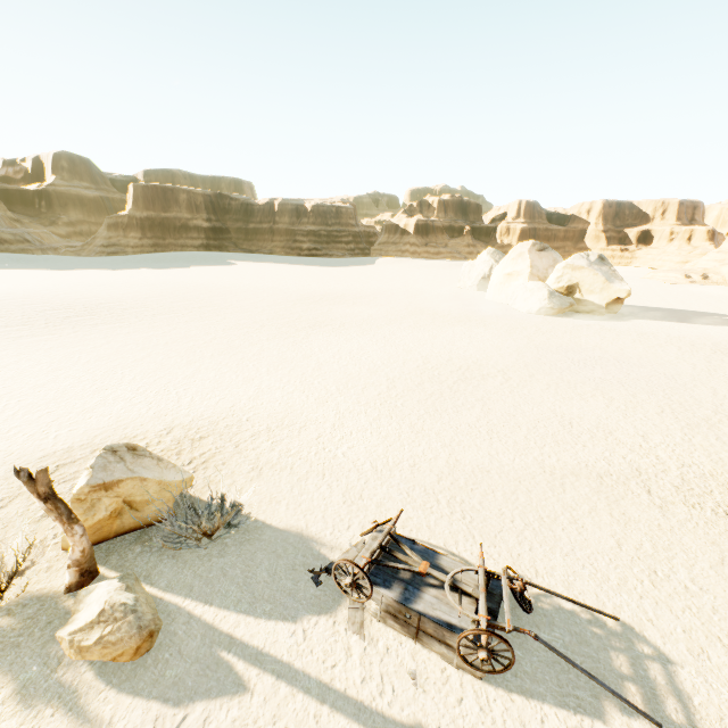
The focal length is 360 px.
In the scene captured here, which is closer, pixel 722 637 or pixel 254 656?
pixel 254 656

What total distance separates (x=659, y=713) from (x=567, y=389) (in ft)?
37.6

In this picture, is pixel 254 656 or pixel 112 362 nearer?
pixel 254 656

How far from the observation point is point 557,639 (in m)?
5.43

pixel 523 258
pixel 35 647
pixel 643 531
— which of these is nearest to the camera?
pixel 35 647

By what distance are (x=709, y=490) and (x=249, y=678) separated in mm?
10696

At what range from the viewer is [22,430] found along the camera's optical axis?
10680 millimetres

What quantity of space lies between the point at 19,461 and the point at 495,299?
34.4 m

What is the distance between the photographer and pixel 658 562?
267 inches

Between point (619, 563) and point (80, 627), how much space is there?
8776 mm

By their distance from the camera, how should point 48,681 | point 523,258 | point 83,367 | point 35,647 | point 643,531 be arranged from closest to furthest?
point 48,681, point 35,647, point 643,531, point 83,367, point 523,258

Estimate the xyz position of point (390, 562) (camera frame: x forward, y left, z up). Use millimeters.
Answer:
(5820, -427, -3174)

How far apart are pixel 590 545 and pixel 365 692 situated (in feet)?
16.7

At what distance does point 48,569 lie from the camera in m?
6.35

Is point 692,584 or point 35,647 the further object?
point 692,584

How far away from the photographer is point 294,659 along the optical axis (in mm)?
5098

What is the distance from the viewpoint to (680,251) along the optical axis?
7300 cm

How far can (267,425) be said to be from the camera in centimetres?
1127

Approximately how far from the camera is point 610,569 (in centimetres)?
662

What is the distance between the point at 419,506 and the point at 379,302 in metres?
26.6

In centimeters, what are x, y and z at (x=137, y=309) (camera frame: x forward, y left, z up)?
(2728, 1701, 405)

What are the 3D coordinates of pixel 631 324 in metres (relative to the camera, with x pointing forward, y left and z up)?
(26.48, -19.49, 2.86)

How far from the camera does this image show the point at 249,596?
5961 millimetres
